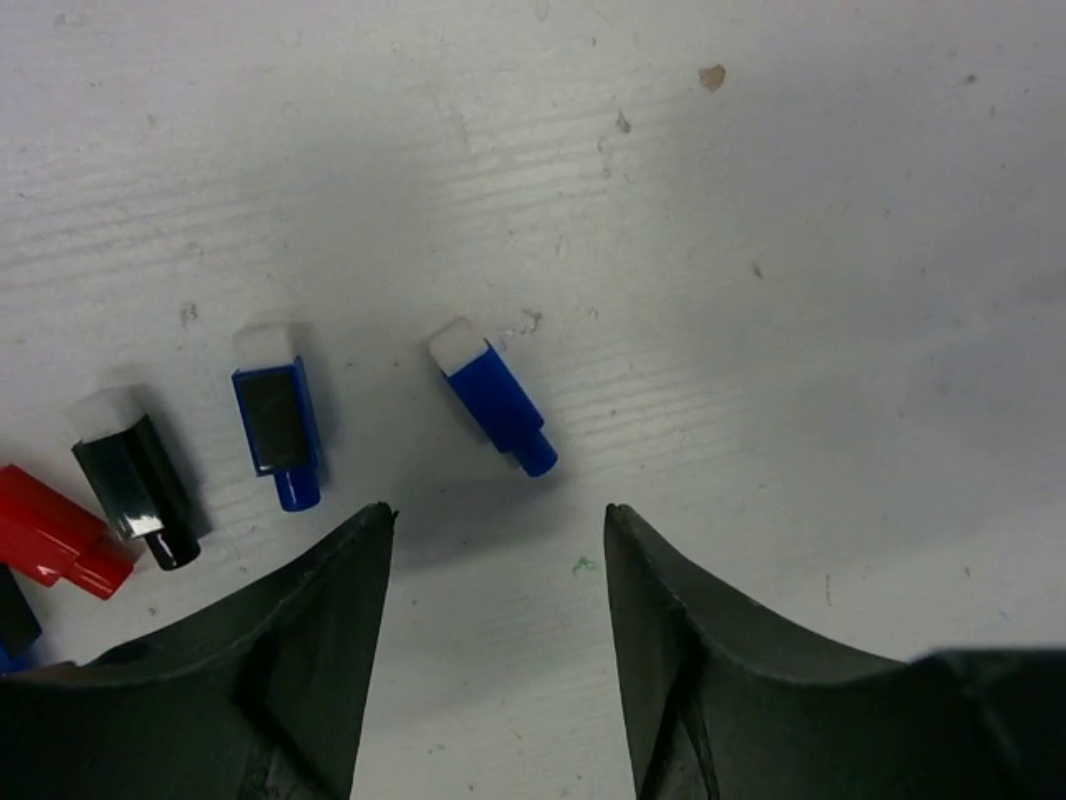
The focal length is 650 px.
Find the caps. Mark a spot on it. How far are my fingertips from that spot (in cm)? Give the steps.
Where the fingertips would meet: at (507, 512), depth ≈ 14.8 cm
Caps: at (495, 402), depth ≈ 14.7 cm
Forward = object depth - fingertip depth = 14.7 - 14.8 = -0.1 cm
Right of the fingertips ≈ -0.3 cm
Down from the fingertips ≈ -2.5 cm
Total distance = √(forward² + right² + down²) = √((-0.1)² + (-0.3)² + (-2.5)²) = 2.5 cm
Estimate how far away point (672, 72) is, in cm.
14.6
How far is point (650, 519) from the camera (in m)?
0.176
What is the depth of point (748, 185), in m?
0.157
